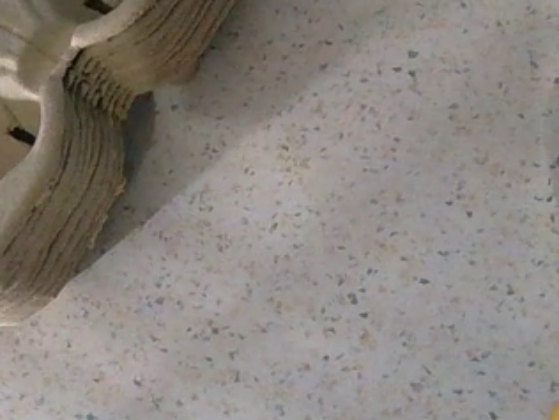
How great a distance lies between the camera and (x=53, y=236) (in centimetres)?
24.9

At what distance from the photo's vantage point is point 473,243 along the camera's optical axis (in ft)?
0.885

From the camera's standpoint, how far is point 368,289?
276 mm

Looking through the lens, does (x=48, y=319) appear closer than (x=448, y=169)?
No

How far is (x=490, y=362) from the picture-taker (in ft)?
0.847

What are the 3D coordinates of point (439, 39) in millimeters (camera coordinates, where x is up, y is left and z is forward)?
(71, -67, 293)

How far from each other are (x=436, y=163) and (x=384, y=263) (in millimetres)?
45

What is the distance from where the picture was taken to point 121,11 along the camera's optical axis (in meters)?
0.234

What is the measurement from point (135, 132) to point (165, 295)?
80 mm

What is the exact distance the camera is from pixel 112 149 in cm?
26.5

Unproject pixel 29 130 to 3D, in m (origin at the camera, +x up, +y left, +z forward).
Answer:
(0.033, 0.104, 0.279)

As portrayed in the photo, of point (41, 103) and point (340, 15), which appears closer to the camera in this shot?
point (41, 103)

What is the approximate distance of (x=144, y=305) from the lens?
0.301 m

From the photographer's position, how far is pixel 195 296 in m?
0.296

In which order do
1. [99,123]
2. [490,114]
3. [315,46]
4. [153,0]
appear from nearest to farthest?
[153,0], [99,123], [490,114], [315,46]

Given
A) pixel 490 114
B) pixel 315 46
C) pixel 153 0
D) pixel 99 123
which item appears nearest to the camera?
pixel 153 0

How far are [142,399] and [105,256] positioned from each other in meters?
0.066

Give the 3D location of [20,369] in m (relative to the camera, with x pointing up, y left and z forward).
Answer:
(-0.073, 0.118, 0.310)

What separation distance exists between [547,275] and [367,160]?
3.19 inches

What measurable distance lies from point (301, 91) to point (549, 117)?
0.331ft

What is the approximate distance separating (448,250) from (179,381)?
0.121 meters

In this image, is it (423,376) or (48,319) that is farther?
(48,319)

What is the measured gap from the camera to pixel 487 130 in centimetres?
27.9
